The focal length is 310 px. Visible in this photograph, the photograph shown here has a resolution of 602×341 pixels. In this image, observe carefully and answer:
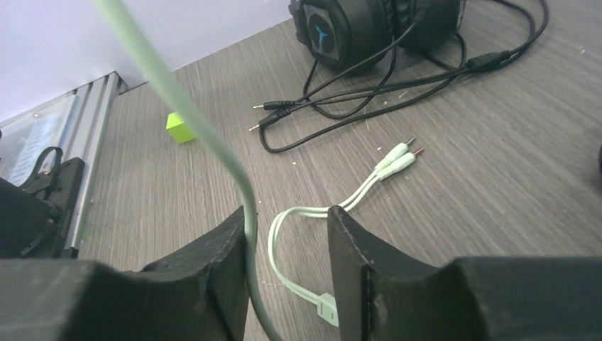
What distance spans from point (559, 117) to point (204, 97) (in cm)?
35.0

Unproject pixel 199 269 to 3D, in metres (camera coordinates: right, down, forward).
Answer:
(-0.022, 0.021, 0.069)

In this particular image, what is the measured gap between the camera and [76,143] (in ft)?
1.313

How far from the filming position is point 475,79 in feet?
0.880

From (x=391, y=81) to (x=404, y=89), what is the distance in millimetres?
19

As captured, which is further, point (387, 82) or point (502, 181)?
point (387, 82)

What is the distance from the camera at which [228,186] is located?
0.278 meters

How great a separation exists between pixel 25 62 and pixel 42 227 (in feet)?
1.116

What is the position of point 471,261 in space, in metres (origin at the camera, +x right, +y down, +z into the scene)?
(0.020, 0.010, 0.035)

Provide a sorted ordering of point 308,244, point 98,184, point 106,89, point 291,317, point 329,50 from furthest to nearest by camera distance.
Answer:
point 106,89 > point 98,184 > point 329,50 > point 308,244 > point 291,317

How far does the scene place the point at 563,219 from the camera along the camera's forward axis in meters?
0.181

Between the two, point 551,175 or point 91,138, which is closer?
point 551,175

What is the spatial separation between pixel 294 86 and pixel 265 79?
4.4 centimetres

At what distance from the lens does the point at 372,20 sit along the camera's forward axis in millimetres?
255

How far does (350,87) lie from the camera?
0.310m

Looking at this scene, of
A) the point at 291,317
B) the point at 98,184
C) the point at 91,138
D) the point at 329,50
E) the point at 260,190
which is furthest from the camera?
the point at 91,138

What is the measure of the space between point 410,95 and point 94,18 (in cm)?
47.2

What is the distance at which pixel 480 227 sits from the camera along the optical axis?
0.192m

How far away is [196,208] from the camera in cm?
27.3

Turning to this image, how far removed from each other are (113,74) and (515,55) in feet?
1.839

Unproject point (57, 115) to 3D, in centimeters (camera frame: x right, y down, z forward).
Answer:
(-37.1, -9.1, 47.0)

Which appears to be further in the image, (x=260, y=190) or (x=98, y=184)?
(x=98, y=184)

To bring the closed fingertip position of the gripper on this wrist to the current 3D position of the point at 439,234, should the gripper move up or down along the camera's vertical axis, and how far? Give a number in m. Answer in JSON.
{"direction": "down", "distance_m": 0.021}

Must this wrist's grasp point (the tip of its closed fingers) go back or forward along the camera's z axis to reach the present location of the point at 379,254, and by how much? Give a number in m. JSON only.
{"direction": "back", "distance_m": 0.065}

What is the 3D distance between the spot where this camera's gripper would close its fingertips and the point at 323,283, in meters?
0.076

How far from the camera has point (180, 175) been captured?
306 mm

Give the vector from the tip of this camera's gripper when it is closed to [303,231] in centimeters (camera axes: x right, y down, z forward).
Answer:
(0.8, 2.4, 7.9)
